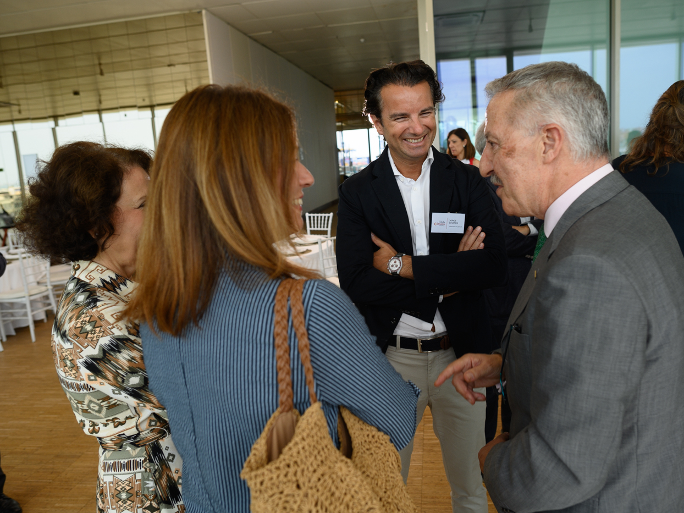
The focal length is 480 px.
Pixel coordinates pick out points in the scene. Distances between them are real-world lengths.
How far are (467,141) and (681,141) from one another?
324 cm

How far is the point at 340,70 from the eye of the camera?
14429 mm

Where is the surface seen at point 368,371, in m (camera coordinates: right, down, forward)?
(0.05, 0.20, 0.83)

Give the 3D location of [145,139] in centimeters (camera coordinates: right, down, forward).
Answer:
(-371, -222, 917)

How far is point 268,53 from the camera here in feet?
36.7

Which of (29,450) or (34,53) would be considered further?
(34,53)

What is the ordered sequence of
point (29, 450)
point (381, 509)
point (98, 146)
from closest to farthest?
point (381, 509)
point (98, 146)
point (29, 450)

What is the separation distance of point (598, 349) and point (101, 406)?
3.52ft

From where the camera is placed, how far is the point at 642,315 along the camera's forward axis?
78cm

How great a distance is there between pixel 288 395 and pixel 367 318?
1.12m

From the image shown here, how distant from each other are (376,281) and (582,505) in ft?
3.25

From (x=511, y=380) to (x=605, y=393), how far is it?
0.28 metres

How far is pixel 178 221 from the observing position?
2.63 ft

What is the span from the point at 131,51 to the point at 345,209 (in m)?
8.46

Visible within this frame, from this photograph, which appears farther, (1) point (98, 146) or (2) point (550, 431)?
(1) point (98, 146)

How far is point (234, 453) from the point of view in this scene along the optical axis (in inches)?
32.3

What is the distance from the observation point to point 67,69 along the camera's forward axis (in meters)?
8.96

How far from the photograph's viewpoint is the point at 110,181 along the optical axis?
4.22 feet

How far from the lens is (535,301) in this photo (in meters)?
0.95

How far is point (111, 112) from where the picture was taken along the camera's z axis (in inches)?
360

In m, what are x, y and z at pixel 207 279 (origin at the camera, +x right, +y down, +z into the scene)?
(-0.22, 0.04, 0.81)

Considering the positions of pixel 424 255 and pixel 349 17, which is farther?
pixel 349 17

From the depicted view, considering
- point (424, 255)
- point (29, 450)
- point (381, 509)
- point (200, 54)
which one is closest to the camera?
point (381, 509)
